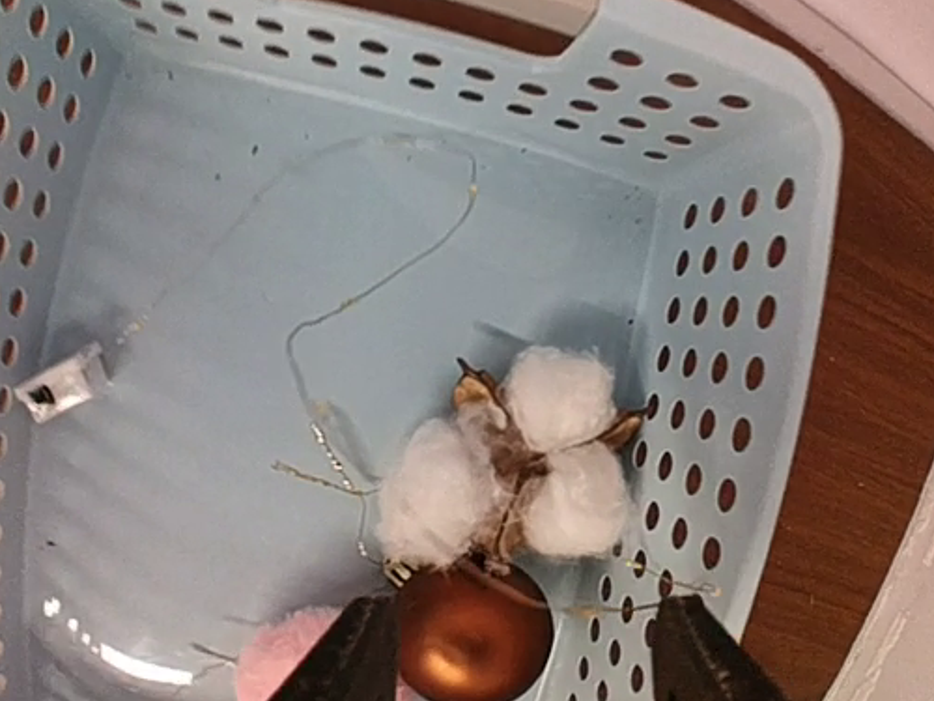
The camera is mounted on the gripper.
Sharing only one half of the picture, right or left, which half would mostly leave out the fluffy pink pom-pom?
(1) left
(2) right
2
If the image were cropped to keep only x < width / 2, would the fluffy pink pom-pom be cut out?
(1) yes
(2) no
2
